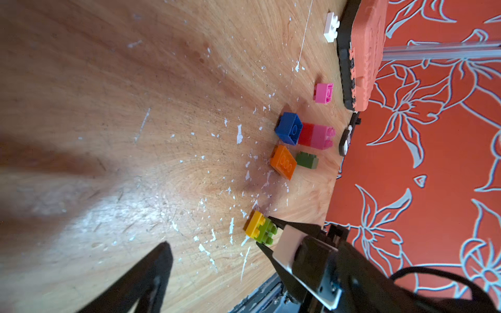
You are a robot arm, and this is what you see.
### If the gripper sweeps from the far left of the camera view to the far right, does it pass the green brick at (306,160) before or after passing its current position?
After.

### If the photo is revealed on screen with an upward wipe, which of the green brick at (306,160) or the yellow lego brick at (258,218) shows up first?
The yellow lego brick.

